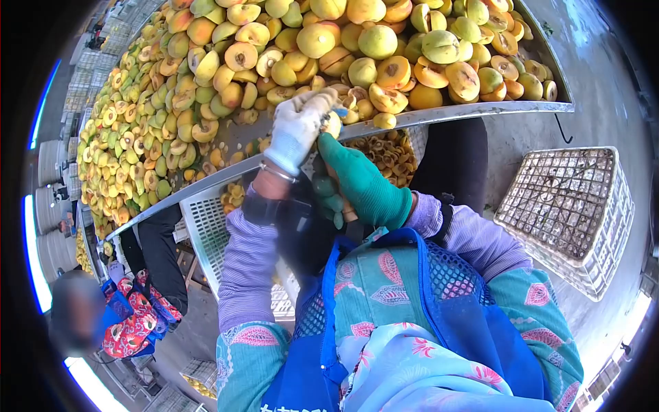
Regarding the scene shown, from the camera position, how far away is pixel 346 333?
0.19 m

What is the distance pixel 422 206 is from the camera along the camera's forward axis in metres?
0.23

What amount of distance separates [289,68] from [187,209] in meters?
0.62

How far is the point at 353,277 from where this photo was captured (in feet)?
0.78

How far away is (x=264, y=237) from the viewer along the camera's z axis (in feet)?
0.85

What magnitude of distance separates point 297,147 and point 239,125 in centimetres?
24.9

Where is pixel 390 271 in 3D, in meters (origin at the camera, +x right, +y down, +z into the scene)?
(0.051, 0.074, 0.232)

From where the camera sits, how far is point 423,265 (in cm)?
18.3

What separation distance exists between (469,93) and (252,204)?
0.35 metres

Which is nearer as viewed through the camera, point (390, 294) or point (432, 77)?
point (390, 294)

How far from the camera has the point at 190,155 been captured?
38.3cm

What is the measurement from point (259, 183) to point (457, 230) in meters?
0.26

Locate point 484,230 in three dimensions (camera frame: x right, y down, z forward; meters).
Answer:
(0.189, 0.031, 0.240)

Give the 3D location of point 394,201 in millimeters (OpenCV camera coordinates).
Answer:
(54, -7, 232)

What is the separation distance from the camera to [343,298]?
21.8 centimetres

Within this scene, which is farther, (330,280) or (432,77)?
(432,77)

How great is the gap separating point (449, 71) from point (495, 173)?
0.61 meters

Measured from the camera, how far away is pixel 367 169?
0.23m

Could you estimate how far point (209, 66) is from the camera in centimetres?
25.1

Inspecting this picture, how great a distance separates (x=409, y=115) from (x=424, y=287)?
0.789 ft
